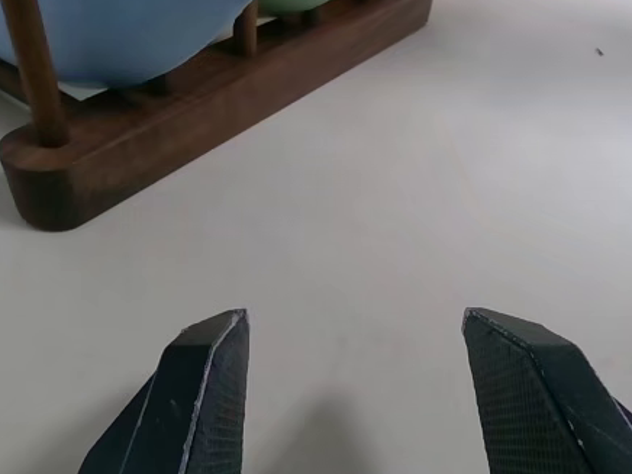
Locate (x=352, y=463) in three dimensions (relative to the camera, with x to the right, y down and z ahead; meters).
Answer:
(0.007, 0.045, 0.111)

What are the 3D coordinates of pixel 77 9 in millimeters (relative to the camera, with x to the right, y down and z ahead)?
(-57, -55, 139)

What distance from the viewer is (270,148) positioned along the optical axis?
0.636 feet

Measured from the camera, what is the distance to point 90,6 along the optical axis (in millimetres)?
139

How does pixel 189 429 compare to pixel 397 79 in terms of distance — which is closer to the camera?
pixel 189 429

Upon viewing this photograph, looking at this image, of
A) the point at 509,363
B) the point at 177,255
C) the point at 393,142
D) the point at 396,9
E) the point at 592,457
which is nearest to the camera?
the point at 592,457

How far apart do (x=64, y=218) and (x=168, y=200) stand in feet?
0.10

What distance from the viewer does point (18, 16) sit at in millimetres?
127

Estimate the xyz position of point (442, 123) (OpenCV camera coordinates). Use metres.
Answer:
(0.047, -0.042, 0.216)

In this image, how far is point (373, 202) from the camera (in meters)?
0.18

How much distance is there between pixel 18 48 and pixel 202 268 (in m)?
0.07

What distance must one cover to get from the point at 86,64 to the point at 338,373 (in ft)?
0.35

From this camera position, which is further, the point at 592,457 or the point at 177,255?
the point at 177,255

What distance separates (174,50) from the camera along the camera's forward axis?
158 mm

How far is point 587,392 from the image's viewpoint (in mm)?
70

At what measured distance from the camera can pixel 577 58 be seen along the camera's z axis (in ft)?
0.88

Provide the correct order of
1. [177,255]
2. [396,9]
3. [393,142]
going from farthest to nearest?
[396,9]
[393,142]
[177,255]

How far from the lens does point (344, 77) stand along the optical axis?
235 millimetres

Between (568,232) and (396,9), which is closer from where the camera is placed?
(568,232)

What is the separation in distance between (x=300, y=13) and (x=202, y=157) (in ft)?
0.24

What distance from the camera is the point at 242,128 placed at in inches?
7.83

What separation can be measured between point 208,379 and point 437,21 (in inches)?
10.07
